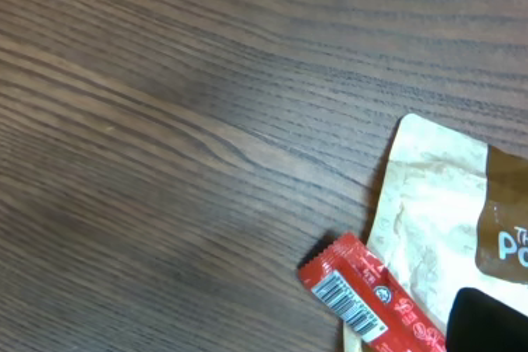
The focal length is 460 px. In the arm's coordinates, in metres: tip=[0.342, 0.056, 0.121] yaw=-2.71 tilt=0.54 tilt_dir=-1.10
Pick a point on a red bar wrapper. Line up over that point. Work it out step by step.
Red bar wrapper: at (348, 278)
Spot straight below the gripper: (205, 243)
Gap right in the picture ≈ 0.065 m
Gap up in the picture ≈ -0.014 m
Picture right, in the arm's axes = (cos(yaw), sin(yaw)) = (cos(-2.71), sin(-2.71)) = (-0.908, -0.418)
Picture up, in the arm's axes = (-sin(yaw), cos(yaw)) = (0.418, -0.908)
Move = gap right · picture right + gap up · picture up = 0.065 · (-0.908, -0.418) + (-0.014) · (0.418, -0.908) = (-0.065, -0.014) m
New position = tip + move = (0.342, 0.056) + (-0.065, -0.014) = (0.277, 0.042) m
Distance to move = √((-0.065)² + (-0.014)²) = 0.066 m
Already lined up (within 0.02 m)? 0.066 ≥ 0.02, so no
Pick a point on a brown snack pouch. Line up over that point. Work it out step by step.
Brown snack pouch: at (500, 223)
Spot straight below the gripper: (205, 243)
Gap right in the picture ≈ 0.134 m
Gap up in the picture ≈ 0.012 m
Picture right, in the arm's axes = (cos(yaw), sin(yaw)) = (cos(-2.71), sin(-2.71)) = (-0.908, -0.418)
Picture up, in the arm's axes = (-sin(yaw), cos(yaw)) = (0.418, -0.908)
Move = gap right · picture right + gap up · picture up = 0.134 · (-0.908, -0.418) + 0.012 · (0.418, -0.908) = (-0.117, -0.067) m
New position = tip + move = (0.342, 0.056) + (-0.117, -0.067) = (0.225, -0.011) m
Distance to move = √((-0.117)² + (-0.067)²) = 0.135 m
Already lined up (within 0.02 m)? 0.135 ≥ 0.02, so no
